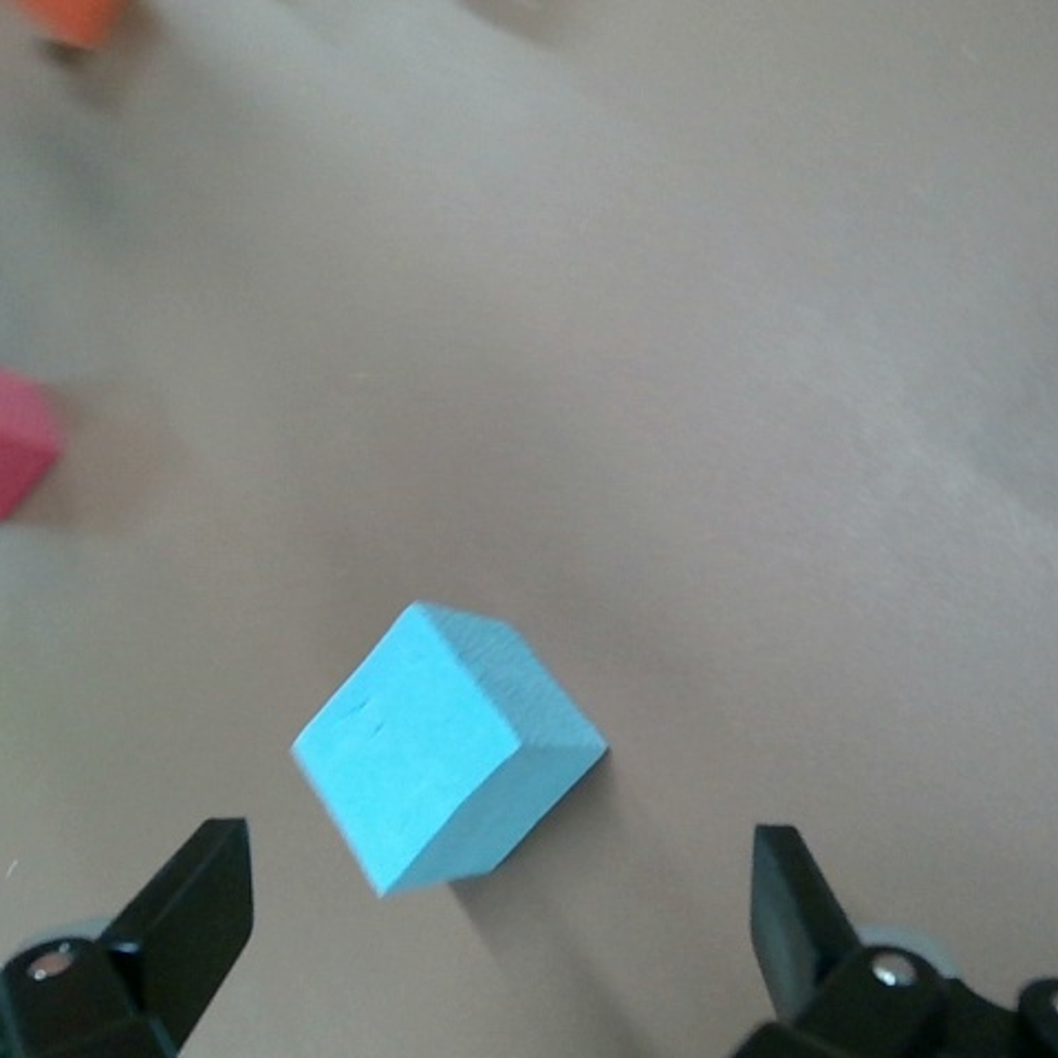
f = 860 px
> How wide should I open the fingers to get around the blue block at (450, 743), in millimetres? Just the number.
84
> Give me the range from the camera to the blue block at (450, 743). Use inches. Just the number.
9.5
